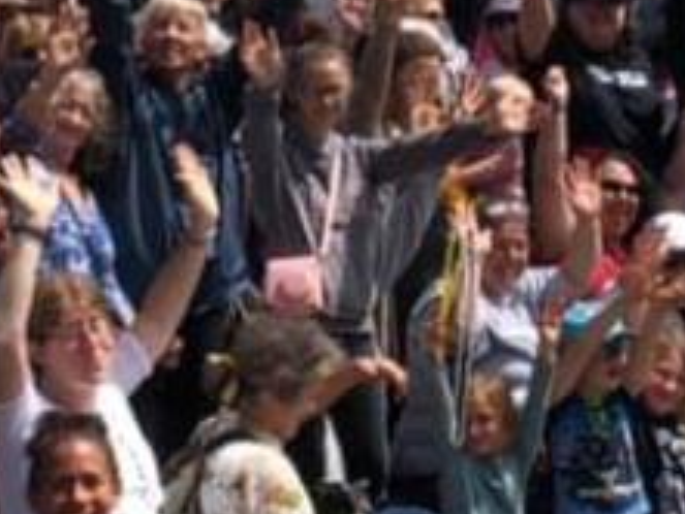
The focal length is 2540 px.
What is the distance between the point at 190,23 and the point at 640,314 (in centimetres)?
128

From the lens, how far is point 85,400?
4.97 meters

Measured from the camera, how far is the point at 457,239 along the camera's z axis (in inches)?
252

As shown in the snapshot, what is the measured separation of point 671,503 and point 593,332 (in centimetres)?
54

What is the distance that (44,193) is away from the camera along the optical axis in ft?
16.4

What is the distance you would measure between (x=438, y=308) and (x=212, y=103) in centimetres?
77

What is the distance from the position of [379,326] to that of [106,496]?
233 centimetres

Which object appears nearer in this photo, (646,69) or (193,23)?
(193,23)

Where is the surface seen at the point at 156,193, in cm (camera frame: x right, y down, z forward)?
(-43, -15, 592)

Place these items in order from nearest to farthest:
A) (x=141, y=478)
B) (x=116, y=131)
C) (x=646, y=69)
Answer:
(x=141, y=478) → (x=116, y=131) → (x=646, y=69)

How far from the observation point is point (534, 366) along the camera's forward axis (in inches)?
233

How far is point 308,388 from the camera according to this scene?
17.1 feet

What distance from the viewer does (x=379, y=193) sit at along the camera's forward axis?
642 cm

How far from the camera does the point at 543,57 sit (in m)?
7.66

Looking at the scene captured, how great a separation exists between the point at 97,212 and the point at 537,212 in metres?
1.56

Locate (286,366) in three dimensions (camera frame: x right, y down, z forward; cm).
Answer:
(-11, 22, 518)

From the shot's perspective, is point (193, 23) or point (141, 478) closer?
point (141, 478)

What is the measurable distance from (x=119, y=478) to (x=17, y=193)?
2.22 feet

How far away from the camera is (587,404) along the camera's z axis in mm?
6035

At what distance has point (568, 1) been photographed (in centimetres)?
758

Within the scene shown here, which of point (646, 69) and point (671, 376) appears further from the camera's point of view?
point (646, 69)

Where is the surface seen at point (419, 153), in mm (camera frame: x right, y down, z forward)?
(196, -262, 6393)

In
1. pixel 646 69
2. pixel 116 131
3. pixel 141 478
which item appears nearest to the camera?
pixel 141 478
